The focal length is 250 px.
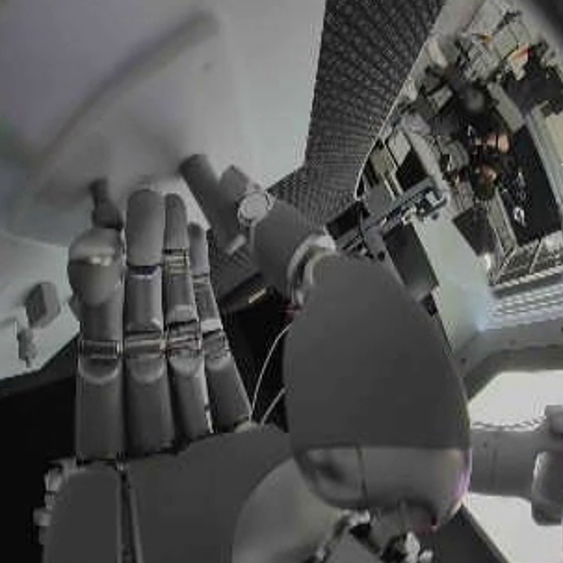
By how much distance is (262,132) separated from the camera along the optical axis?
15.2 cm

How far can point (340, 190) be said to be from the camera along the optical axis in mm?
412

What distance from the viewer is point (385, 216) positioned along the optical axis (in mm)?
1239

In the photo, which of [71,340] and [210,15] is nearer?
[210,15]

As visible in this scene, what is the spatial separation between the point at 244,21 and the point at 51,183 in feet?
0.315

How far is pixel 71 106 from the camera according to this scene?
0.058m

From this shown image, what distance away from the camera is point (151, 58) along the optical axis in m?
0.066

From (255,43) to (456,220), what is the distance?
3.473 metres

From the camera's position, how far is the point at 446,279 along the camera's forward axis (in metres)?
3.004

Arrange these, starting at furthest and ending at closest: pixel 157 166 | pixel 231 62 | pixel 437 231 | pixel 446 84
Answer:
pixel 437 231, pixel 446 84, pixel 157 166, pixel 231 62

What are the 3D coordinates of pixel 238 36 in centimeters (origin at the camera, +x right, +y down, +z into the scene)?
(-1.5, -8.0, 8.2)

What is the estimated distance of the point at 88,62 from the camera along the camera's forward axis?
0.167 ft

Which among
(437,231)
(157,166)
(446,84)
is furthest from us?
(437,231)

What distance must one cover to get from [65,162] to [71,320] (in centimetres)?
18.6

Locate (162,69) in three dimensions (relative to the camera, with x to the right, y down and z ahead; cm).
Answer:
(-4.2, -6.3, 7.2)

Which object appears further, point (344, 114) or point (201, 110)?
point (344, 114)

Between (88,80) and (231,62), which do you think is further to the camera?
(231,62)

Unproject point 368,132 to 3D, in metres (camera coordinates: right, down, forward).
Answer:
(0.104, -0.138, 0.265)

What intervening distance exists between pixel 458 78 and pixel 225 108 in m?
2.811

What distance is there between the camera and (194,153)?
0.125m

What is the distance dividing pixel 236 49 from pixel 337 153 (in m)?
0.202

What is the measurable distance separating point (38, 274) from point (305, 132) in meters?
0.206

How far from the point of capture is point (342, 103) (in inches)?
7.05
